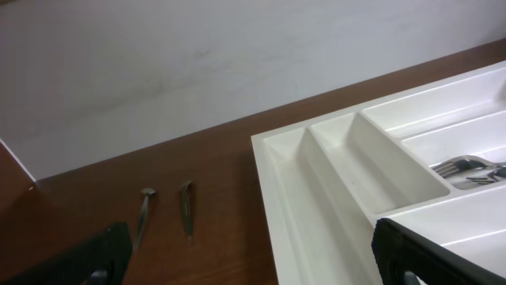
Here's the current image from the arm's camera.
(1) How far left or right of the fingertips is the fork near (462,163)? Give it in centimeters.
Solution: Close to 25.8 cm right.
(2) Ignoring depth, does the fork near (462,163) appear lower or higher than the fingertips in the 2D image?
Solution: In the 2D image, the fork near (462,163) appears higher than the fingertips.
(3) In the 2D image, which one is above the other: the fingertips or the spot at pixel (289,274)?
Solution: In the 2D image, the fingertips are above the spot at pixel (289,274).
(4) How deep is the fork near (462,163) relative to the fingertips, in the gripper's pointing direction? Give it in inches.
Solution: Approx. 7.9 in.
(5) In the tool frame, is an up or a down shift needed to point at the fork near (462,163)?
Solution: Move the gripper down.
